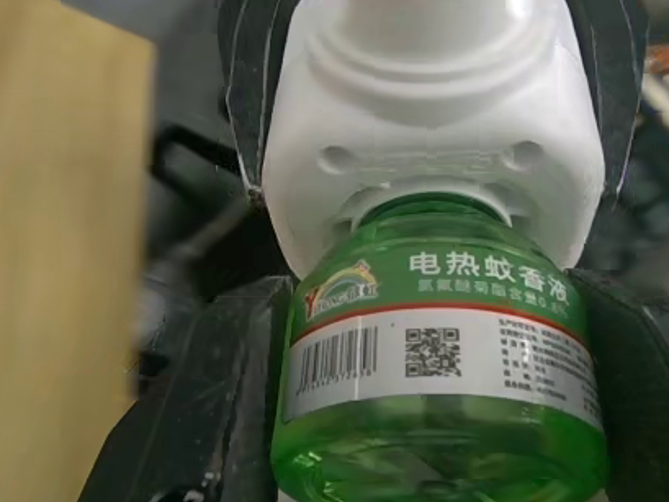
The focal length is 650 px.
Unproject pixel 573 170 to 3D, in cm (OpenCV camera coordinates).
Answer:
(3.4, -1.1, 9.0)

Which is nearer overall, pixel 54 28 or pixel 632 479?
pixel 632 479

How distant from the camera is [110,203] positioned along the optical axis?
0.447 meters

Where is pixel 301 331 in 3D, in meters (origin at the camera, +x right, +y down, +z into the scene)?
(-0.004, 0.010, 0.080)

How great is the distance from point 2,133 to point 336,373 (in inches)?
16.82

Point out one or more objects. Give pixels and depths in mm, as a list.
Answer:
- green bottle (437,385): 66 mm

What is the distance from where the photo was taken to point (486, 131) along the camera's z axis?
87 millimetres

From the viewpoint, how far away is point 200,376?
0.227 feet

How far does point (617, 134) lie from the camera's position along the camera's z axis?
11.0 centimetres

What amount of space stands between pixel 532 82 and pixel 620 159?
3.4cm

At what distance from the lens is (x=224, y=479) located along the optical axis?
60 mm

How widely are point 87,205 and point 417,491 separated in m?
0.400

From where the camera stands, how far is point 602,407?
7.7 cm

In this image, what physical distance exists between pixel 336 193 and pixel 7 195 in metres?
0.364

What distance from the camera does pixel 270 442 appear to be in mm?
76

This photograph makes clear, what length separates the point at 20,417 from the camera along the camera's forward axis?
33.2 cm

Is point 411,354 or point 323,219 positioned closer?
point 411,354

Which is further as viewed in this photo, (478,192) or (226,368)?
(478,192)
